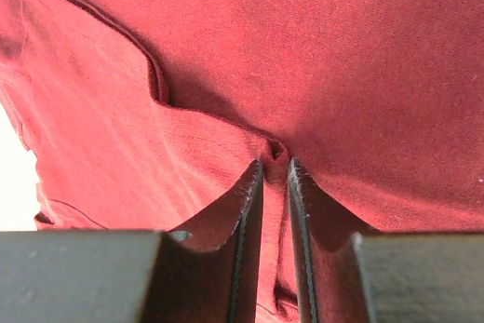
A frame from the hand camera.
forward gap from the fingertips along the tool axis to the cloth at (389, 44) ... 6 millimetres
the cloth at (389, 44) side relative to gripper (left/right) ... Right
